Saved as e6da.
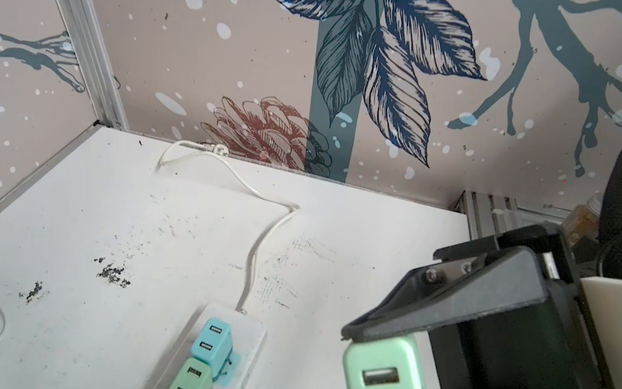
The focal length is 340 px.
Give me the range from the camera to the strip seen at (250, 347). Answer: roughly 0.366 m
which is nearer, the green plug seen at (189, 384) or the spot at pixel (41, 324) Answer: the green plug seen at (189, 384)
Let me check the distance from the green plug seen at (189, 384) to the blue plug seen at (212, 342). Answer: roughly 0.040 m
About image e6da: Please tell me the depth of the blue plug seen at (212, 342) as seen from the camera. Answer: roughly 0.319 m
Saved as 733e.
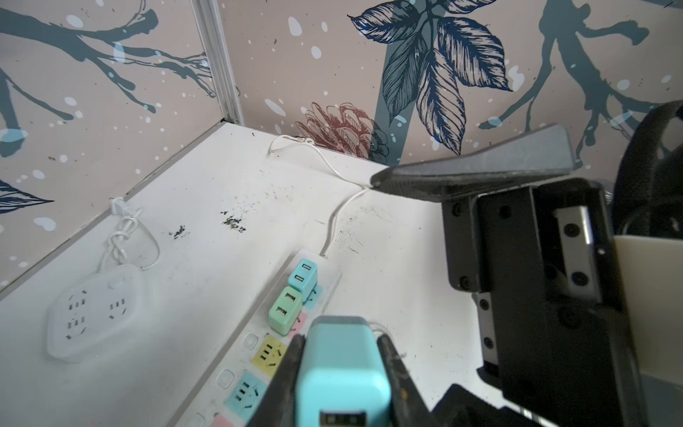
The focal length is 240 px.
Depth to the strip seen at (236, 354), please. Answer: roughly 0.289 m
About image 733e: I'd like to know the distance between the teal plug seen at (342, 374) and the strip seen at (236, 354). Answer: roughly 0.284 m
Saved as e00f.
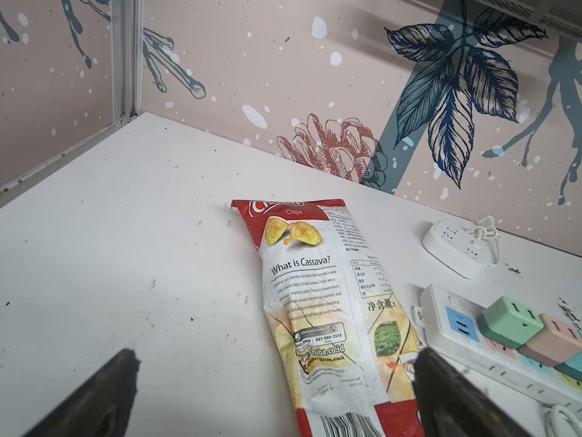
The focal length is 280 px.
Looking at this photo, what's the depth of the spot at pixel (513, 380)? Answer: roughly 0.341 m
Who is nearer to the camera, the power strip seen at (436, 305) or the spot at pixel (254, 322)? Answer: the spot at pixel (254, 322)
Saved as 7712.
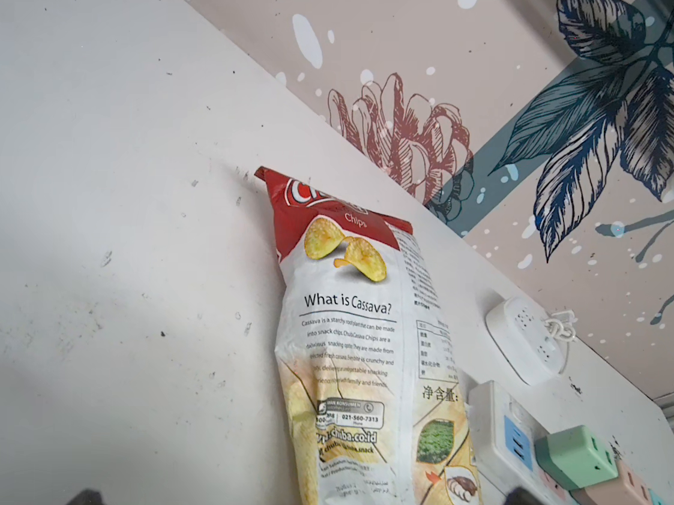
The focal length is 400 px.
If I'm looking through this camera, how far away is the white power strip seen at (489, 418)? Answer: roughly 0.363 m
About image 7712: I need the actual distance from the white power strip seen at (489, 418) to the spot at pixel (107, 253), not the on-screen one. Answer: roughly 0.331 m
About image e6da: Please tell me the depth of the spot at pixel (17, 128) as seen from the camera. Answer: roughly 0.548 m
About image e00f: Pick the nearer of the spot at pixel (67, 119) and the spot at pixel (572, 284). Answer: the spot at pixel (67, 119)
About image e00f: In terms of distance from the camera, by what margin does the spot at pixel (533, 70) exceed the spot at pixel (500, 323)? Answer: roughly 0.216 m
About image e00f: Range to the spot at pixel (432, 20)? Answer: roughly 0.512 m
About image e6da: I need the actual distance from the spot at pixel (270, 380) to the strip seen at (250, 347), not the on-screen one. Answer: roughly 0.044 m
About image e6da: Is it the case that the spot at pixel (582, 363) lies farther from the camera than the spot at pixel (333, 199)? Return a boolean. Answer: false
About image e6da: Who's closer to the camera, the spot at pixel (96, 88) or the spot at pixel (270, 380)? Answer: the spot at pixel (270, 380)
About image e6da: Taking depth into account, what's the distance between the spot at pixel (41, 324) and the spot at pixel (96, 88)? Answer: roughly 0.460 m
